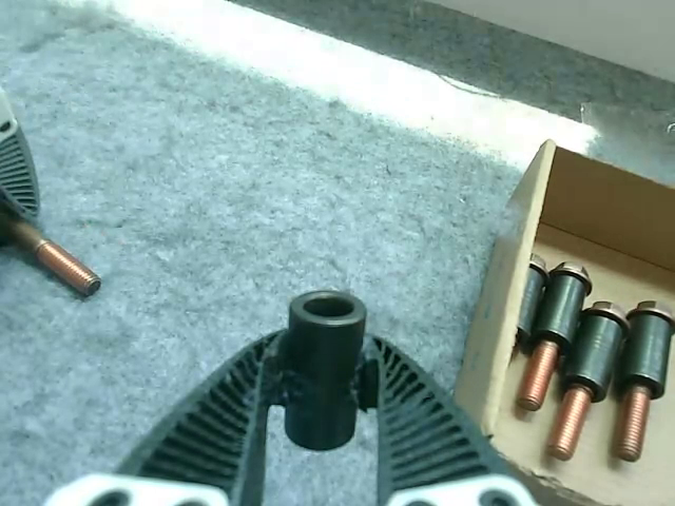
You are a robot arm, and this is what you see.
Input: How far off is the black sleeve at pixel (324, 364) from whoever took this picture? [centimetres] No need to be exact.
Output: Roughly 11 centimetres
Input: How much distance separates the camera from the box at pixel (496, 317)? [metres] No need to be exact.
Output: Roughly 0.17 metres
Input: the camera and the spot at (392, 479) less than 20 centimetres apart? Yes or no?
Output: Yes
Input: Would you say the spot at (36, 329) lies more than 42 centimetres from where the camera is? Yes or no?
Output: No
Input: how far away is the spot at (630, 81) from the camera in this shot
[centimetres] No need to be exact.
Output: Roughly 38 centimetres
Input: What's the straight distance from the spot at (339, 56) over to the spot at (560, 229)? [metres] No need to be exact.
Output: Roughly 0.19 metres
